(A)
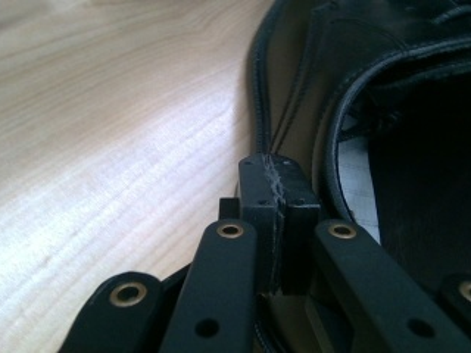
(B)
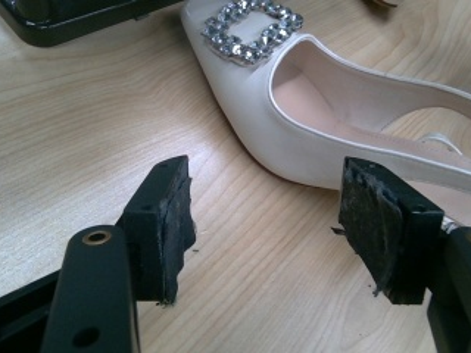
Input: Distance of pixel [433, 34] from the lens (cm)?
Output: 34.2 cm
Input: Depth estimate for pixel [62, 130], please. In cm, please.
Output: 15.8 cm
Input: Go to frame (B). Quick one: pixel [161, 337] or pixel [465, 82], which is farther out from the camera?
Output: pixel [465, 82]
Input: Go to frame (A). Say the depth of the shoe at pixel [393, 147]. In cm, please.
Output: 19.5 cm
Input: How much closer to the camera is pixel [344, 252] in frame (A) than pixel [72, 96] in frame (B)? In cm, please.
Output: 9.8 cm
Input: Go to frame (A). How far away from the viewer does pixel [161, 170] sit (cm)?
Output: 16.2 cm
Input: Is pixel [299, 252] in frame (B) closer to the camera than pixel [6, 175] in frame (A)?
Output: no
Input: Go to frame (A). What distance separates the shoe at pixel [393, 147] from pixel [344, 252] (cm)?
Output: 15.0 cm
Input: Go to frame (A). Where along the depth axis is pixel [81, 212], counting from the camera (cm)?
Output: 14.4 cm
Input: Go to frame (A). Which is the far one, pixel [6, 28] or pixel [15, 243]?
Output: pixel [6, 28]
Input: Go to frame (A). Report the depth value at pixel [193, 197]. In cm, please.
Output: 16.2 cm
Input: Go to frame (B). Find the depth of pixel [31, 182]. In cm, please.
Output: 14.4 cm
